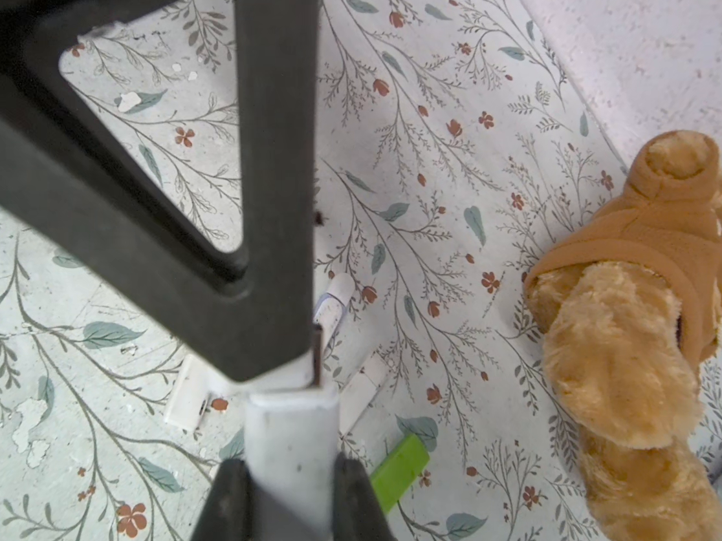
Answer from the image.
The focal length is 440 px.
**Question:** Estimate the distance between the camera and the point at (x=486, y=30). I need it in centimeters. Round it. Leave out the unit.
**Answer:** 44

**Question:** Depth-wise, which is further back, the point at (x=666, y=536) or the point at (x=483, y=420)?
**Answer:** point at (x=483, y=420)

**Question:** Compute the depth of the point at (x=465, y=355) in camera coordinates. I need it in centimeters. Round it. Leave out the unit.
**Answer:** 34

**Question:** From where this photo was taken, how far away is the point at (x=591, y=140) (centimeters)? Round it. Leave out the unit.
**Answer:** 48

**Question:** What's the camera depth reading for the point at (x=164, y=158) (centimeters)? Round it. Leave out the unit.
**Answer:** 26

**Question:** how far away is the point at (x=131, y=112) from the camera in this shot
I need it in centimeters. Round it. Leave out the unit.
**Answer:** 26

